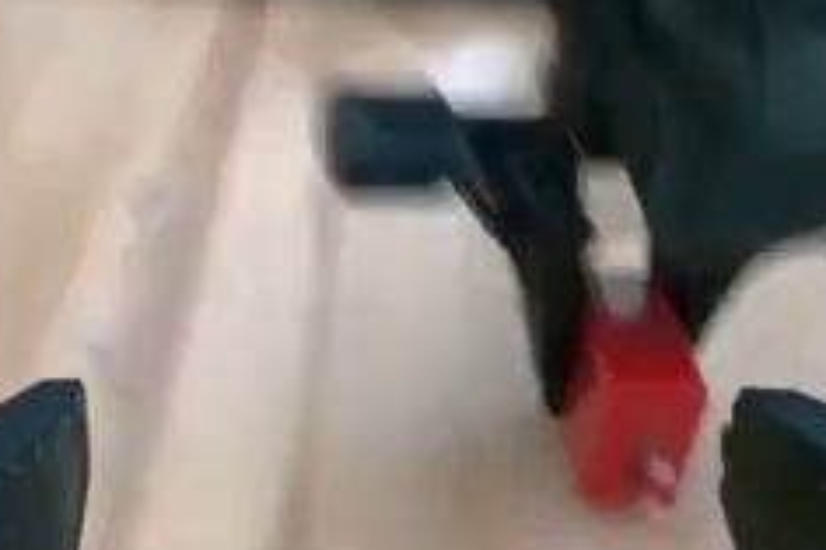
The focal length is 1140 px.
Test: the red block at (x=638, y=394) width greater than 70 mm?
no

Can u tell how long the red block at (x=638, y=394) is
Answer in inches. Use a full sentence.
The real-world length of the red block at (x=638, y=394) comes to approximately 2.4 in.

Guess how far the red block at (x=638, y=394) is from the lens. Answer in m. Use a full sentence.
The camera is separated from the red block at (x=638, y=394) by 0.307 m.

